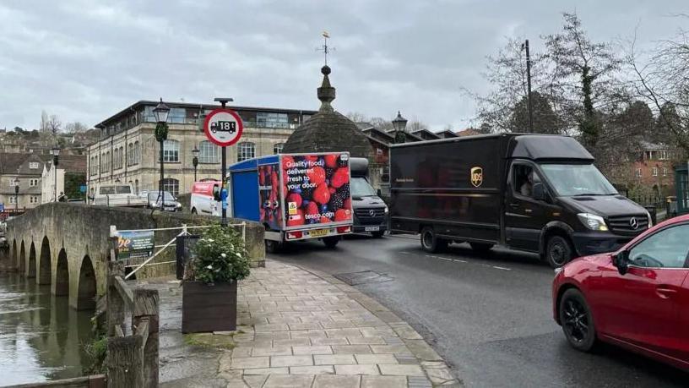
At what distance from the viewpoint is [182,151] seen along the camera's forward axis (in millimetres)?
65000

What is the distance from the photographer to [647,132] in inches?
838

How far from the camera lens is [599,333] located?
5.59m

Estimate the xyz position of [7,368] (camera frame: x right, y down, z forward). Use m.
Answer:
(-9.57, 4.94, 15.52)

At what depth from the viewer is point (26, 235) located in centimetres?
3844

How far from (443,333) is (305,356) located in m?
2.09

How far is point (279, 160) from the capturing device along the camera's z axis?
14.8 metres

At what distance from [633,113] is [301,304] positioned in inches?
761

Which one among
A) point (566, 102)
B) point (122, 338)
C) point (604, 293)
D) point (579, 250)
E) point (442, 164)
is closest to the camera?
point (122, 338)

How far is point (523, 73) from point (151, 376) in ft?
86.0

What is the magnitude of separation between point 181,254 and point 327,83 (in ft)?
63.5

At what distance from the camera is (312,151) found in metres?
23.7

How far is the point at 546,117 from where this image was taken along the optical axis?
83.7ft

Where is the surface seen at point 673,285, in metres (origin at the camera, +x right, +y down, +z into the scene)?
(2.78, 0.77, 4.62)

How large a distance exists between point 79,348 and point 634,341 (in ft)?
59.7

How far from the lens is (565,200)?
11.3 meters

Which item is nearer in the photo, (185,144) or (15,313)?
(15,313)

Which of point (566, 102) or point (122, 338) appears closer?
point (122, 338)

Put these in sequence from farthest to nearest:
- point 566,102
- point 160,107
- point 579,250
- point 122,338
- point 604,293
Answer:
point 566,102 → point 160,107 → point 579,250 → point 604,293 → point 122,338

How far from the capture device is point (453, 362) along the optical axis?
5.75 metres

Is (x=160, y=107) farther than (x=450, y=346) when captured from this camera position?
Yes

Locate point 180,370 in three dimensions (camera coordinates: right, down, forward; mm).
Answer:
(-1594, 1713, 5309)

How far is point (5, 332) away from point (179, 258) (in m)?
16.4
